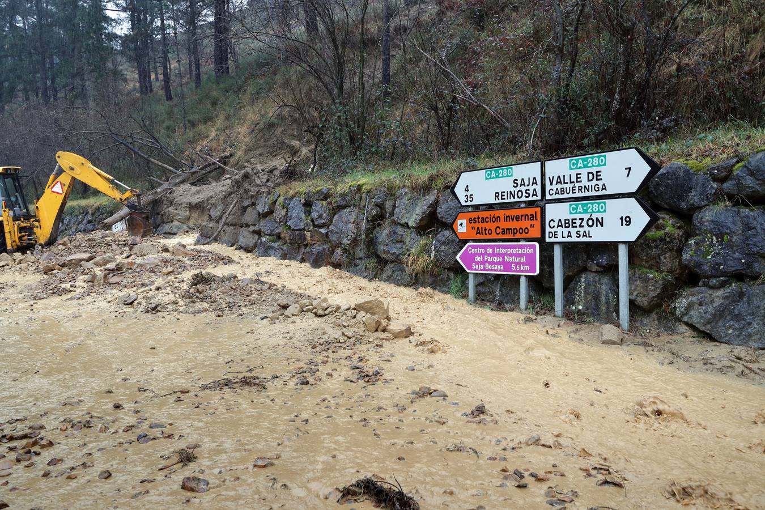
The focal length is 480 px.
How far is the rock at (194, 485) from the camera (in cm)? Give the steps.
Endpoints: (181, 482), (208, 486)
True span ≈ 15.4 cm
Span in the image = √((208 − 181)² + (486 − 482)²) = 27 px
Distance = focal length × true span / span in the image = 480 × 15.4 / 27 = 273.8 cm
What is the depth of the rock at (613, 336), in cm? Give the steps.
Endpoints: (599, 335), (623, 335)
True span ≈ 25.4 cm
Span in the image = 623 − 599 = 24 px
Distance = focal length × true span / span in the image = 480 × 25.4 / 24 = 508.0 cm
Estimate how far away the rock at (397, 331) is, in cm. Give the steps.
Endpoints: (385, 330), (412, 332)
True span ≈ 32.0 cm
Span in the image = √((412 − 385)² + (332 − 330)²) = 27 px
Distance = focal length × true span / span in the image = 480 × 32.0 / 27 = 568.9 cm
